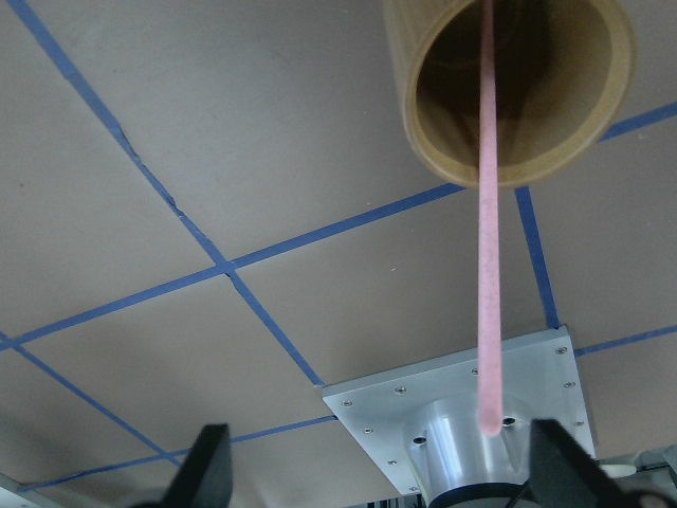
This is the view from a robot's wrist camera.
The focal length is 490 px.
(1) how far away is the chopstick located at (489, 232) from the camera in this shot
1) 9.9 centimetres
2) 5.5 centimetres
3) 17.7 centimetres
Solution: 3
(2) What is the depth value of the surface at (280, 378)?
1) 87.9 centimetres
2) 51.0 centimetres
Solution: 2
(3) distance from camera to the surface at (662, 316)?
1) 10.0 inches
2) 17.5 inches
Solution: 2
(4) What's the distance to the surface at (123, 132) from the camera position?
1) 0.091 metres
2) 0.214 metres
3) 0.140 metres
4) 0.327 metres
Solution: 4
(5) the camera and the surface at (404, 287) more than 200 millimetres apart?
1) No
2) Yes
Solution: 2
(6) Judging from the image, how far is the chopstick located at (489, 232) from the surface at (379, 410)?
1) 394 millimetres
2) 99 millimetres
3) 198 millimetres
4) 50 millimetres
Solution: 1
